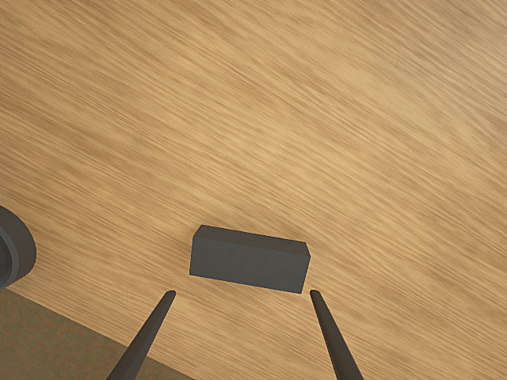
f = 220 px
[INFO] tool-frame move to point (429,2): right 13.1cm; up 18.4cm; forward 7.2cm
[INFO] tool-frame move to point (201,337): left 5.1cm; down 12.3cm; forward 8.0cm
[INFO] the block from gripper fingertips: 5.3cm
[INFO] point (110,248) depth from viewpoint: 22.4cm
